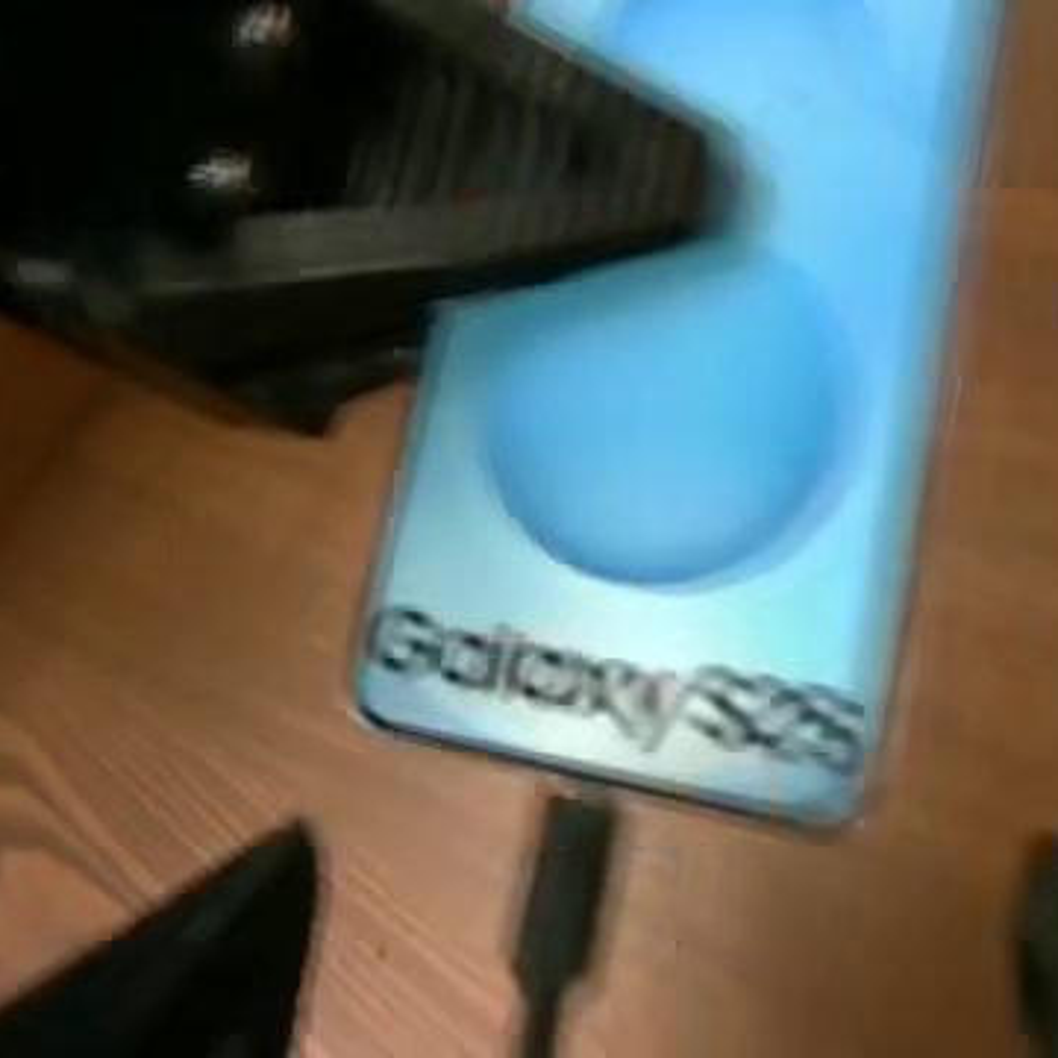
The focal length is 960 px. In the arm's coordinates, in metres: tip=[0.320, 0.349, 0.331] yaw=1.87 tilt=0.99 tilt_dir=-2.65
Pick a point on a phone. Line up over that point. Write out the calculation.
Phone: pixel (627, 630)
Where the gripper would land: (902, 1035)
Error right in the picture ≈ -0.009 m
Error up in the picture ≈ 0.032 m
Picture right, in the arm's axes = (cos(yaw), sin(yaw)) = (cos(1.87), sin(1.87)) = (-0.295, 0.956)
Picture up, in the arm's axes = (-sin(yaw), cos(yaw)) = (-0.956, -0.295)
Move = error right × picture right + error up × picture up = -0.009 × (-0.295, 0.956) + 0.032 × (-0.956, -0.295) = (-0.028, -0.018) m
Goal = tip + move = (0.320, 0.349) + (-0.028, -0.018) = (0.292, 0.331) m
Distance to move = √((-0.028)² + (-0.018)²) = 0.033 m
Already lined up (within 0.02 m)? 0.033 ≥ 0.02, so no
